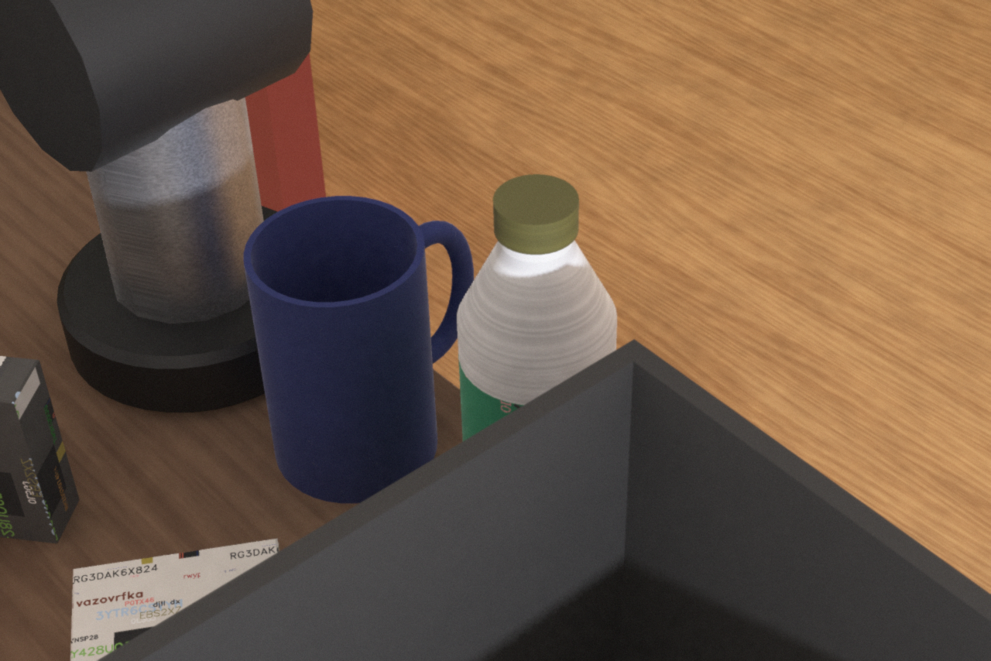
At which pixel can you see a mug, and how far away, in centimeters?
(351, 351), 61.9 centimeters

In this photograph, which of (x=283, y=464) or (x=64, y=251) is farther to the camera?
(x=64, y=251)

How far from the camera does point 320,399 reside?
63.7cm

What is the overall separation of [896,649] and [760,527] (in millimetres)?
54

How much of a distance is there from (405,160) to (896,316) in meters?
0.696

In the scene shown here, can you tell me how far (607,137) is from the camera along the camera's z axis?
7.121 feet

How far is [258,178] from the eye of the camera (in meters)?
1.667

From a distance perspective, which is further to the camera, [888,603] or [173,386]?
[173,386]

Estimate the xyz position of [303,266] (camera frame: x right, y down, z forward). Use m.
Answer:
(-0.083, -0.027, 0.673)

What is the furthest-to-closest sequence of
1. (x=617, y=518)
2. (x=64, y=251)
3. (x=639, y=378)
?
1. (x=64, y=251)
2. (x=617, y=518)
3. (x=639, y=378)

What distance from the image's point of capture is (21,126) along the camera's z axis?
907 mm

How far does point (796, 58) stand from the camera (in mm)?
2316

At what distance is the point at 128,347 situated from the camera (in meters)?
0.704

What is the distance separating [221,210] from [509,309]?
0.188 metres

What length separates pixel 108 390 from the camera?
72.1cm

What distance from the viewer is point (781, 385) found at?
5.846 ft

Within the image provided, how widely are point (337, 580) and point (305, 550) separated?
0.056ft

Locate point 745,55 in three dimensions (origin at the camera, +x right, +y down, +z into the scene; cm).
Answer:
(37.3, -41.0, 232.6)
